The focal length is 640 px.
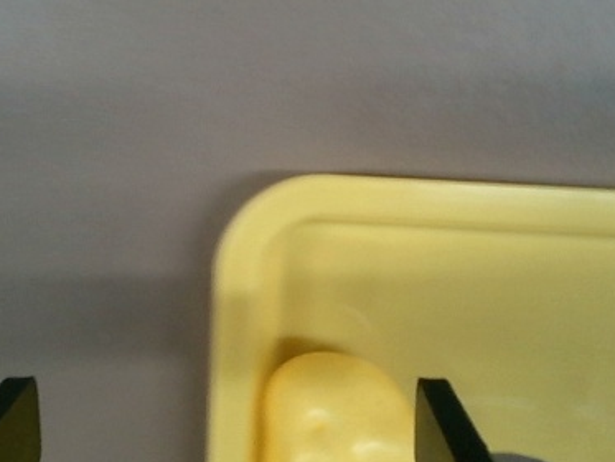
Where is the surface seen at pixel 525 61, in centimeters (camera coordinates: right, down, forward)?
(8.0, -6.2, 23.6)

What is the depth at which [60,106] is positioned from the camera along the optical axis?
23.3cm

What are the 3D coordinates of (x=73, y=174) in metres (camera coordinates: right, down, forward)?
(-0.090, -0.022, 0.240)

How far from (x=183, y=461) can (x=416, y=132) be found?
165mm

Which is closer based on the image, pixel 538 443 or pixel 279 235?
pixel 279 235

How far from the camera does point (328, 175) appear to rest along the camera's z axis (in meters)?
0.23

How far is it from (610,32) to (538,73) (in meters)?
0.03

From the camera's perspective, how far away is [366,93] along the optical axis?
0.769ft

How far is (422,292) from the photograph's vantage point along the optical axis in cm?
25.5

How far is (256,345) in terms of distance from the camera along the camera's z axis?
24.9cm

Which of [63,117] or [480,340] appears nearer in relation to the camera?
[63,117]

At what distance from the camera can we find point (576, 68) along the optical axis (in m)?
0.24

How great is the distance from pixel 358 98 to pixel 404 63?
2.1 cm

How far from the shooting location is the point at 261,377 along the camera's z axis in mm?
254

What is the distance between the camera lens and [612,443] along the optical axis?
0.903 feet

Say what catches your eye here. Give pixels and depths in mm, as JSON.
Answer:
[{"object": "potato", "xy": [332, 457], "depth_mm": 225}]

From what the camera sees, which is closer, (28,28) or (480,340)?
(28,28)

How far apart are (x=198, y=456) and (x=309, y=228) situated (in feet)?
0.35
